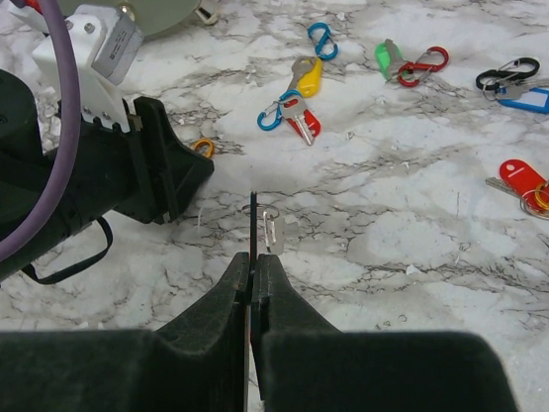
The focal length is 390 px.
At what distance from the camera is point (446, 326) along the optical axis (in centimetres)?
27.4

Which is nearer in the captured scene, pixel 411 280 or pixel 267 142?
pixel 411 280

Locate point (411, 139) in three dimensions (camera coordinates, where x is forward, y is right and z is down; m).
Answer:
(0.339, 0.119, -0.058)

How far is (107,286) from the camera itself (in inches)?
14.51

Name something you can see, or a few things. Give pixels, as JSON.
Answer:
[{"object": "thin dark wire", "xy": [253, 220]}, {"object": "purple cable", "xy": [69, 122]}]

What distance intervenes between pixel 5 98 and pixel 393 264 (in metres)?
0.27

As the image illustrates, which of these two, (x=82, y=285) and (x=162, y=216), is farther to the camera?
(x=82, y=285)

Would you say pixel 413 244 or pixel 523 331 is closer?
pixel 523 331

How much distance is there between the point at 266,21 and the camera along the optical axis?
0.45 m

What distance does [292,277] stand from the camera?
1.050 ft

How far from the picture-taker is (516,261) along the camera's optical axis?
0.909ft

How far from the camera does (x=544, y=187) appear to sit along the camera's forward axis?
285 millimetres

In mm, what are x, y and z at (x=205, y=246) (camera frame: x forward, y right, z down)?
(356, -63, 37)

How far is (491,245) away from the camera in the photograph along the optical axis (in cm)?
28.7

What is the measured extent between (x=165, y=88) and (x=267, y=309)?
415mm

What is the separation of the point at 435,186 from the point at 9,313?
0.43 m

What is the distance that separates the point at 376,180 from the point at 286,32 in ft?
0.69

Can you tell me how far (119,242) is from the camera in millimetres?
385
